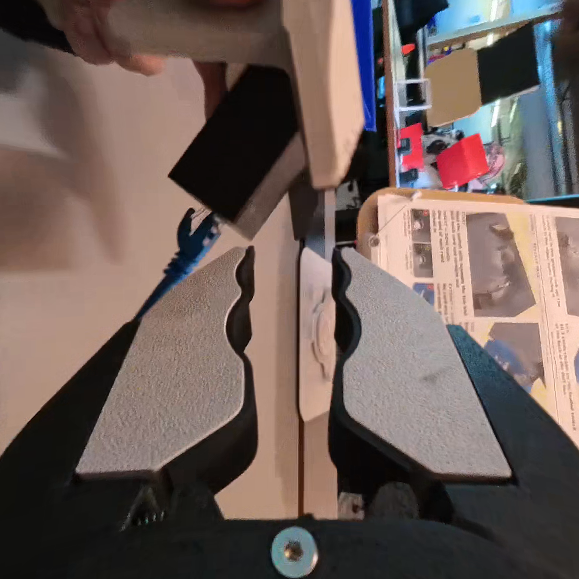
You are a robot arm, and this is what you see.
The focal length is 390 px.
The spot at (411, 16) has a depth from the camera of 3746 mm.
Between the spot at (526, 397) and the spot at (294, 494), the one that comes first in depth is the spot at (526, 397).
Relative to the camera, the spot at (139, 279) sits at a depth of 247 mm.
